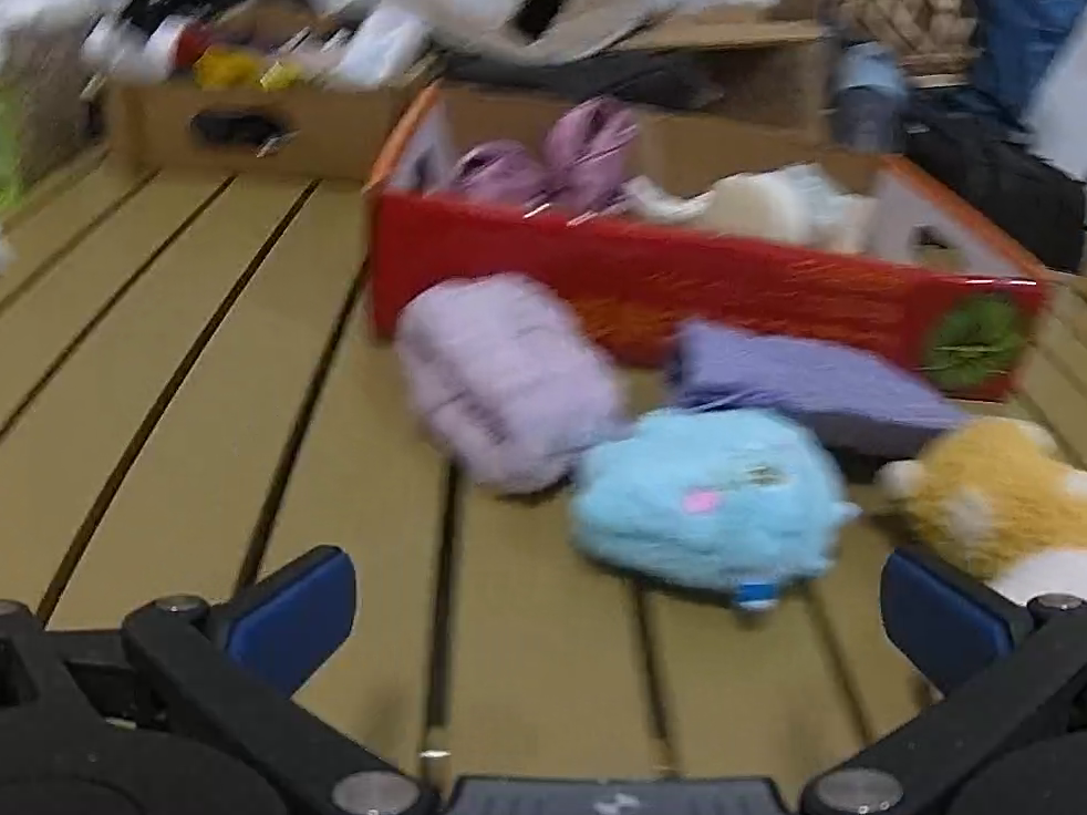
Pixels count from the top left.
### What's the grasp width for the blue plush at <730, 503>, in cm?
8.3 cm.

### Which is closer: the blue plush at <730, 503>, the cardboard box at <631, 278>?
The blue plush.

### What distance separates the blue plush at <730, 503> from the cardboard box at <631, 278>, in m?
0.130 m.

